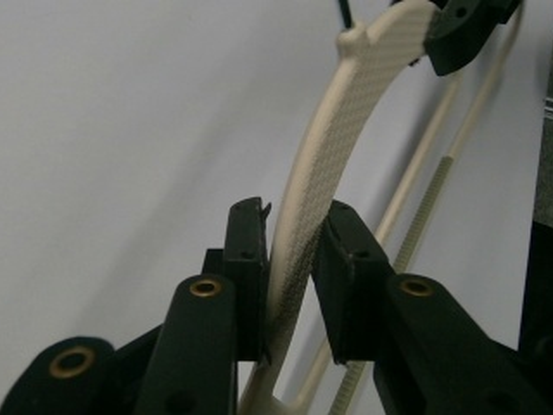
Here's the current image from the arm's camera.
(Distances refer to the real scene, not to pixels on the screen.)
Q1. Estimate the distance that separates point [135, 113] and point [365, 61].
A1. 21.0 centimetres

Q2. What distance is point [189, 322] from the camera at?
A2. 6.4 centimetres

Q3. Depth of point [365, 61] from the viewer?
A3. 8.5 centimetres

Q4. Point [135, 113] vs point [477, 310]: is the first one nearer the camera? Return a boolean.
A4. False

